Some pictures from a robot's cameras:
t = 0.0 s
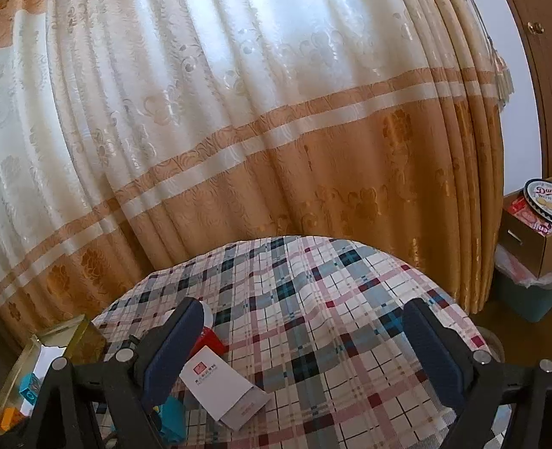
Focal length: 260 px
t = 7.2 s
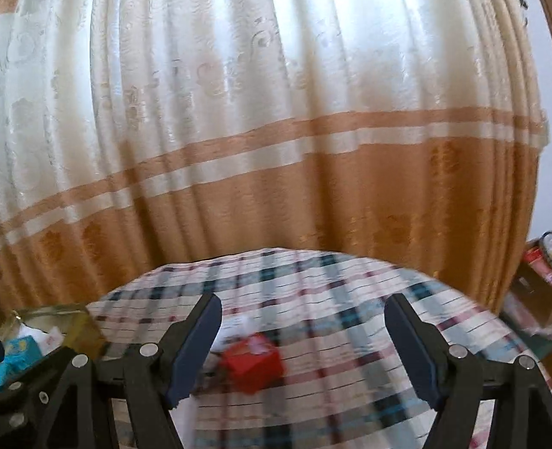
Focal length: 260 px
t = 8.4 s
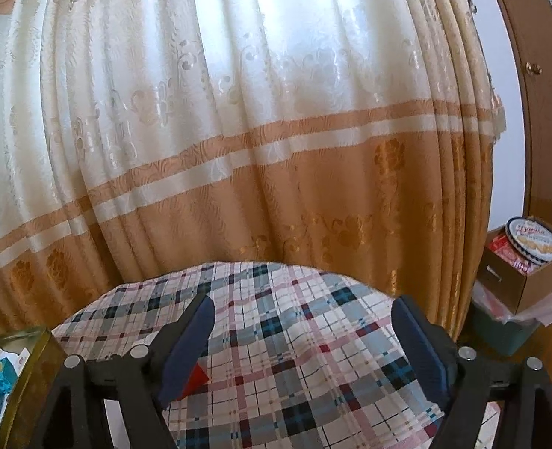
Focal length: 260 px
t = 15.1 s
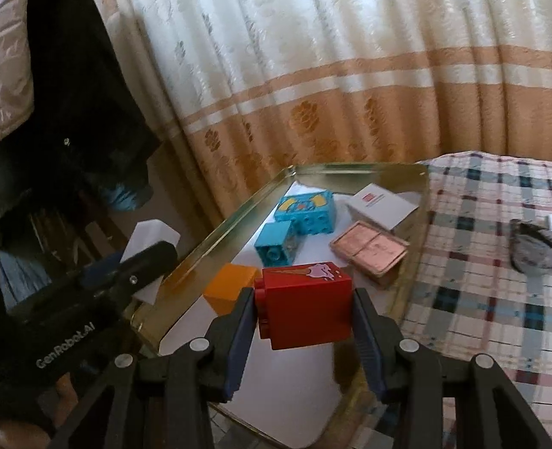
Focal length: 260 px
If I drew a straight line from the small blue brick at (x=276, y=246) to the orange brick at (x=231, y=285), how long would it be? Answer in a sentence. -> I get 6.6 cm.
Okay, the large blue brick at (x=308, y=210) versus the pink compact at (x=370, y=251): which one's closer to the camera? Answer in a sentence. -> The pink compact is closer.
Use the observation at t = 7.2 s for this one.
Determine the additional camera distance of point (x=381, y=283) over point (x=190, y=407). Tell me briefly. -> Roughly 9.3 cm farther from the camera.
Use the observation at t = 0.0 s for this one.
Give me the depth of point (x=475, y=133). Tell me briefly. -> About 44.6 cm.
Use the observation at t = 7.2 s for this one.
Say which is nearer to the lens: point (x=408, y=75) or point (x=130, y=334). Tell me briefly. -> Point (x=130, y=334).
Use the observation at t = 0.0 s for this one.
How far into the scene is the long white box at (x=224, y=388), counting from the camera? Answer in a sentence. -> The long white box at (x=224, y=388) sits about 16.4 cm away.
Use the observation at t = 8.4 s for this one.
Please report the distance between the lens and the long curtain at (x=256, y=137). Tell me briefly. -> Maybe 41.7 cm.
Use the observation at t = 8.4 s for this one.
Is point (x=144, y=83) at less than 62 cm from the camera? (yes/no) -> Yes
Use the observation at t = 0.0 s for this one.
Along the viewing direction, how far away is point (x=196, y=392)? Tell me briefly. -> 16.8 cm, roughly.
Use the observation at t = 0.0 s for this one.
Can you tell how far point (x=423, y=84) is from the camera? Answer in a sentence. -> That's 40.5 cm.
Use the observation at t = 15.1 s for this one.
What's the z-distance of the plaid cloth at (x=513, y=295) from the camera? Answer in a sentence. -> It's 14.4 cm away.
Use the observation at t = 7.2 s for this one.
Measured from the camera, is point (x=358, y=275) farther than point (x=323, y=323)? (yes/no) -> Yes
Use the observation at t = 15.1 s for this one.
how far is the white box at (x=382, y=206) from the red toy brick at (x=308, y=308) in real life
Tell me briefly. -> ~17.0 cm
